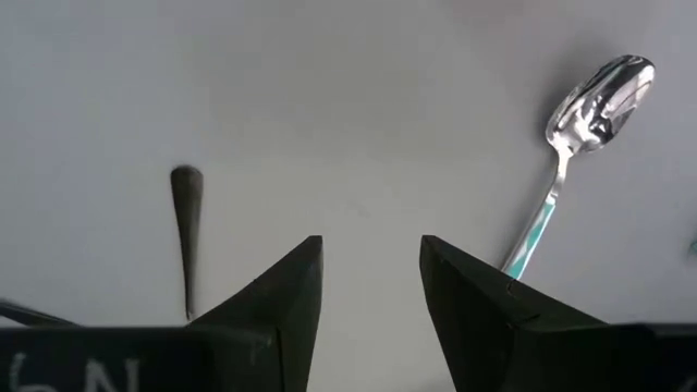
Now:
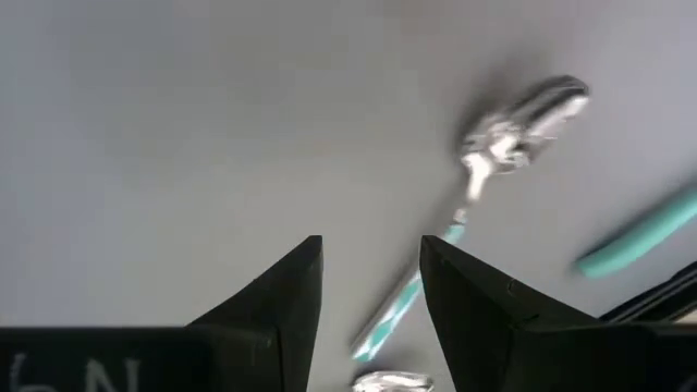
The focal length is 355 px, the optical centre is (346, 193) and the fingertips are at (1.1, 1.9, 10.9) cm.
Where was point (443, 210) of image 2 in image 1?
[538, 190]
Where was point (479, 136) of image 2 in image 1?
[559, 117]
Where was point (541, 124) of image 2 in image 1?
[617, 99]
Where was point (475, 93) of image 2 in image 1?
[550, 82]
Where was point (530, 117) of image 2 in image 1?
[604, 91]
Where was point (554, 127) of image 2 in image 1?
[631, 101]
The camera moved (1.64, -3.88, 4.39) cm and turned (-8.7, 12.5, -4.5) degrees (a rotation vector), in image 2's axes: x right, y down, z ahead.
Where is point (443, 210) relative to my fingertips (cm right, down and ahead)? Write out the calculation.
In image 1: (538, 190)
Lens distortion: small
With the camera's turn undone = (538, 190) rotated by (8.7, -12.5, 4.5) degrees = (450, 149)
Shift in y = 149 - 210 = -61 px
Pixels from centre = 149 - 193 = -44 px
Depth = (focal length * move down - pixels from centre * move ahead) / shift = (355 * (-3.88) - (-44) * 4.39) / (-61) = (-1377.4 - (-193.16)) / (-61) = -1184.24 / (-61) = 19.4 cm
Right of the camera = (x - centre x) * depth / focal length = (443 - 346) * 19.4 / 355 = 5.3 cm
Down from the camera = (y - centre y) * depth / focal length = (210 - 193) * 19.4 / 355 = 0.9 cm
Offset = (right, down, depth) - fingertips = (5.3, 0.9, 19.4) - (1.1, 1.9, 10.9) = (4.2, -1.0, 8.5) cm
Between the fingers? no
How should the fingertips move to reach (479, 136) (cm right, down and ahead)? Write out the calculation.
In image 1: (559, 117)
Lens distortion: small
With the camera's turn undone = (559, 117) rotated by (8.7, -12.5, 4.5) degrees = (477, 82)
Shift in y = 82 - 136 = -54 px
Pixels from centre = 82 - 193 = -111 px
Depth = (focal length * move down - pixels from centre * move ahead) / shift = (355 * (-3.88) - (-111) * 4.39) / (-54) = (-1377.4 - (-487.29)) / (-54) = -890.11 / (-54) = 16.5 cm
Right of the camera = (x - centre x) * depth / focal length = (479 - 346) * 16.5 / 355 = 6.2 cm
Down from the camera = (y - centre y) * depth / focal length = (136 - 193) * 16.5 / 355 = -2.6 cm
Offset = (right, down, depth) - fingertips = (6.2, -2.6, 16.5) - (1.1, 1.9, 10.9) = (5.1, -4.5, 5.6) cm
Between the fingers? no
